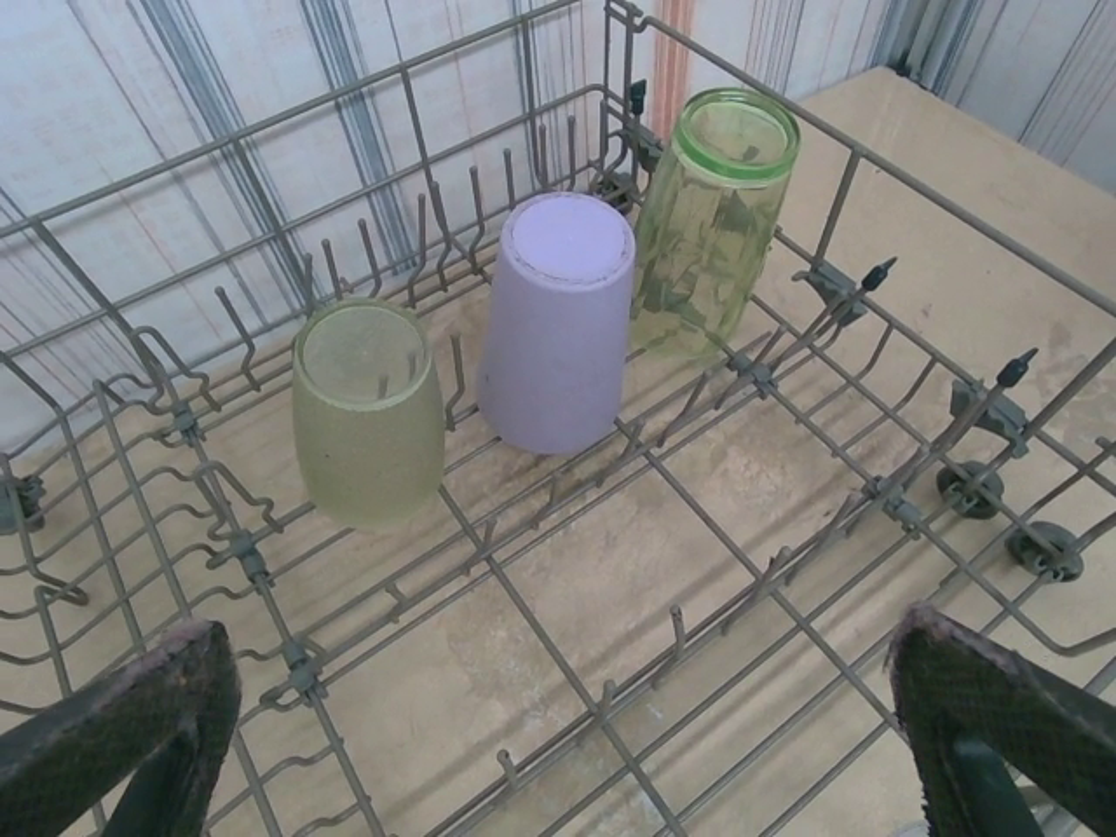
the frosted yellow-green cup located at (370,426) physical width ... 66 millimetres
